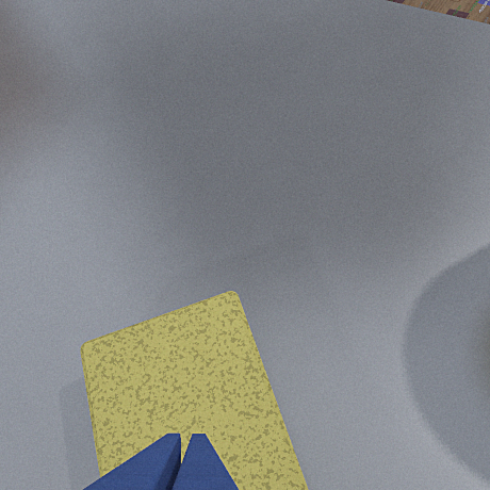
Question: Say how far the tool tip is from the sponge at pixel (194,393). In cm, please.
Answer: About 5.7 cm

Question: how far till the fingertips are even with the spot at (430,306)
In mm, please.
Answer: About 88 mm

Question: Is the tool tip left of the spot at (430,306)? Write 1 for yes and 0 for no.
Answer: 1

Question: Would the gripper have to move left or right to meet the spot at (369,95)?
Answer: Right

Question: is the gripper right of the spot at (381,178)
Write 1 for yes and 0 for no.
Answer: 0

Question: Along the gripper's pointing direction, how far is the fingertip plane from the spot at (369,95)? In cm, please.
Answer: About 15.6 cm

